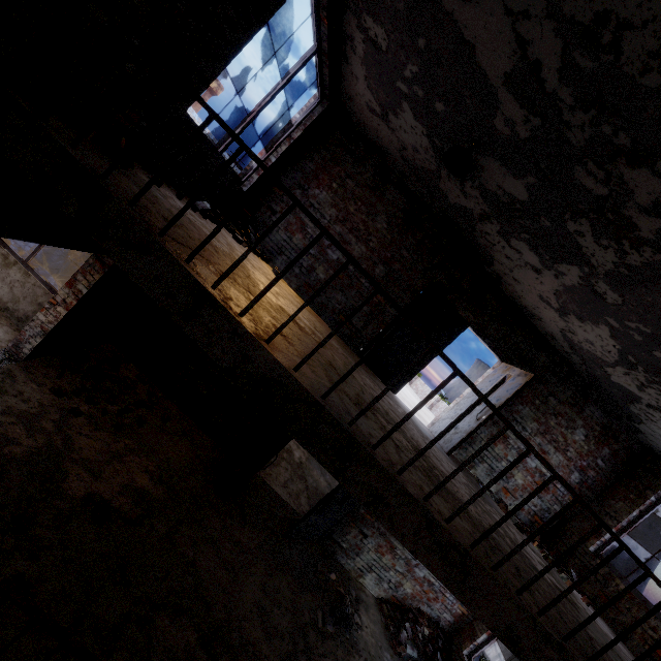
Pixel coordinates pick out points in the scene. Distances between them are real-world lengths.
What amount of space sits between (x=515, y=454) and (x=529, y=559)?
350 cm

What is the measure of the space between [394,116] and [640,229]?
3729 mm

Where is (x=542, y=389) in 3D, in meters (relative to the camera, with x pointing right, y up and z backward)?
(4.65, -1.30, -7.25)

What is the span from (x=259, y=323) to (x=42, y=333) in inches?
174

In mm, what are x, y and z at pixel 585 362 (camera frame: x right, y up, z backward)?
(5043, -624, -6547)

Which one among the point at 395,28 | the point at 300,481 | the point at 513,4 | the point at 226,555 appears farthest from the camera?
the point at 300,481

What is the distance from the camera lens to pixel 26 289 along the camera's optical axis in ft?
17.5

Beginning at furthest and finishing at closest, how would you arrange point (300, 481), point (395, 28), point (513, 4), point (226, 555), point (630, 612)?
point (300, 481), point (630, 612), point (226, 555), point (395, 28), point (513, 4)

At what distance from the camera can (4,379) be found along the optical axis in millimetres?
4555

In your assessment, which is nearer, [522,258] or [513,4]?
[513,4]

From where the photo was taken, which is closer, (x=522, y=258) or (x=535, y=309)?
(x=522, y=258)

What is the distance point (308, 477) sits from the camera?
9258 millimetres

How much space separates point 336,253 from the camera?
698cm

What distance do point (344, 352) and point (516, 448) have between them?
15.9ft

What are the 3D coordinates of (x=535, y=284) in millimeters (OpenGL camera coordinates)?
(3579, 802, -5770)

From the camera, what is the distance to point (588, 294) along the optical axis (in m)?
4.80

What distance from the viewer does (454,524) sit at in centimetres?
256

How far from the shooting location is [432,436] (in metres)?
6.71

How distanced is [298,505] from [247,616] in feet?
10.4

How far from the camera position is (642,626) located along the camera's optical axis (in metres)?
5.46

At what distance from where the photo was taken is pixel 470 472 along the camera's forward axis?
23.7 feet

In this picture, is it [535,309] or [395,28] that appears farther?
[535,309]

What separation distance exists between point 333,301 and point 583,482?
22.9ft
